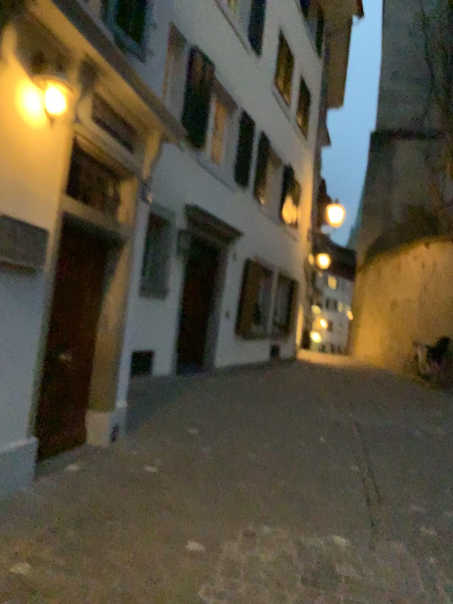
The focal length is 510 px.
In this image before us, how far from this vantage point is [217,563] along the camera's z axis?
9.07ft

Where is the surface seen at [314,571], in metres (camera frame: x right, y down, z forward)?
(0.49, 1.53, 2.83)

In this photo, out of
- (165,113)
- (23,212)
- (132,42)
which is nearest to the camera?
(23,212)

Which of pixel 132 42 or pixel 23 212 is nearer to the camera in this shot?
pixel 23 212

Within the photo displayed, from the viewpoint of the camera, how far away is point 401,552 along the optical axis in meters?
3.20

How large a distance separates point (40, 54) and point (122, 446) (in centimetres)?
321

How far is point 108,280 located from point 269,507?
2372 mm

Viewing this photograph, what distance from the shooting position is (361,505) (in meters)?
3.92

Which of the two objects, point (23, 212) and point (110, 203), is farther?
point (110, 203)

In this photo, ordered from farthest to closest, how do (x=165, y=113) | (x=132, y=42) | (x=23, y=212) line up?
(x=165, y=113) → (x=132, y=42) → (x=23, y=212)

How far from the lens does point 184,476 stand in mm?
4023

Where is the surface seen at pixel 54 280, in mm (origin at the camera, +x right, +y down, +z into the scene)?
(-1241, -106, 3684)

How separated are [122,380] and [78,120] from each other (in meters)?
2.35

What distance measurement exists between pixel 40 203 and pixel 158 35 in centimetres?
222

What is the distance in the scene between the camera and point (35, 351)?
11.0 feet

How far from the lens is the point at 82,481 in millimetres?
3641

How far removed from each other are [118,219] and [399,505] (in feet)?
11.0

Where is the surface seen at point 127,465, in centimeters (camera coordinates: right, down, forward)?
(-79, 137, 411)

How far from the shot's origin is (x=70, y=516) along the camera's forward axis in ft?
10.1

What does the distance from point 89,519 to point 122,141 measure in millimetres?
2891

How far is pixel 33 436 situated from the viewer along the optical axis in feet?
11.5

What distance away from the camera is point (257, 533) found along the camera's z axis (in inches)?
126
